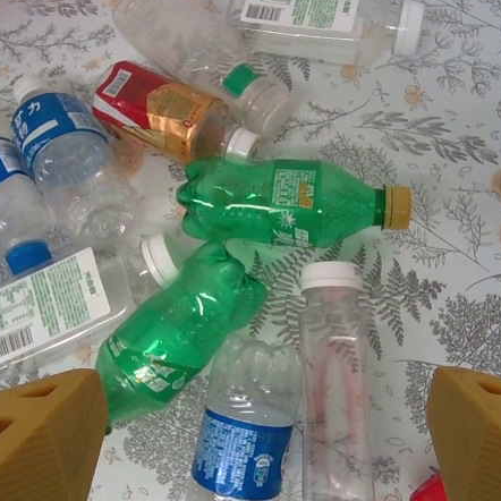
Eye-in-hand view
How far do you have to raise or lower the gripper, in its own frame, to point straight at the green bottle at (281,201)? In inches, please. 1.6 inches down.
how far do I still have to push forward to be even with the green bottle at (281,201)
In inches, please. 7.9 inches.
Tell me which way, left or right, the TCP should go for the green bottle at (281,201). Right.
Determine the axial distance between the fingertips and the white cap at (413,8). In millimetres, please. 313 millimetres.
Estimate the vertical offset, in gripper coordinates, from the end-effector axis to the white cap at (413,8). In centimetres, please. 7.3 centimetres up.
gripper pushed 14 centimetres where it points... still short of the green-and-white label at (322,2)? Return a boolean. True
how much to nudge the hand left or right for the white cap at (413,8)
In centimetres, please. 11.4 centimetres right.
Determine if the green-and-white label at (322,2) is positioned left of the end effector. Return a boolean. False
